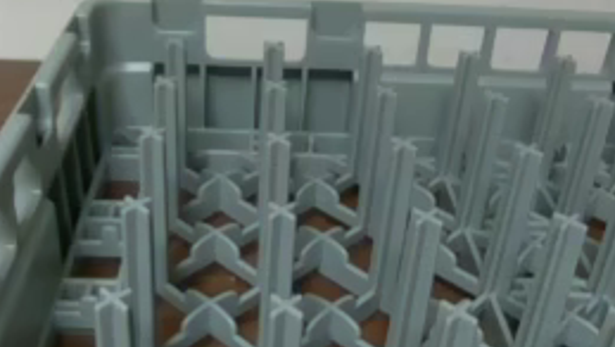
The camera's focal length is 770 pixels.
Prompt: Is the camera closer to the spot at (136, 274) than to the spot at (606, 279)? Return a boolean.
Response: true

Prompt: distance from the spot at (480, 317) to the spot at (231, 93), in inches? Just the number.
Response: 7.4

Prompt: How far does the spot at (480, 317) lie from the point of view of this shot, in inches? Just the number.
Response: 13.4

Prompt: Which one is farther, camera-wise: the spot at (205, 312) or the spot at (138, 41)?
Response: spot at (138, 41)

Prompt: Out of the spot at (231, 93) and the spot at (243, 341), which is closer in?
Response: spot at (243, 341)

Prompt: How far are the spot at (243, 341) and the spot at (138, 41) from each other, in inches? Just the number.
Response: 7.7

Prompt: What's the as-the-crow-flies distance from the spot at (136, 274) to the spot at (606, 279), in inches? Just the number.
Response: 8.3

